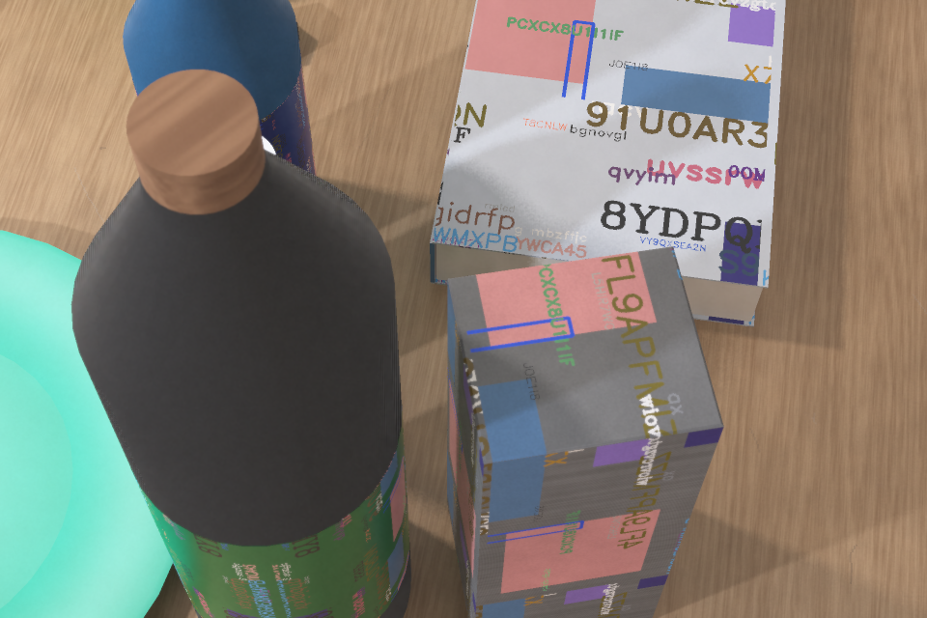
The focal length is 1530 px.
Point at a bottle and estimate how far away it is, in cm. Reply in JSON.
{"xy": [250, 364], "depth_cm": 38.4}
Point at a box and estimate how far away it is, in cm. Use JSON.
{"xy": [575, 435], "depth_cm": 45.0}
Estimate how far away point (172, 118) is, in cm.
34.9
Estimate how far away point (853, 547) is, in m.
0.63
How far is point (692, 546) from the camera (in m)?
0.63
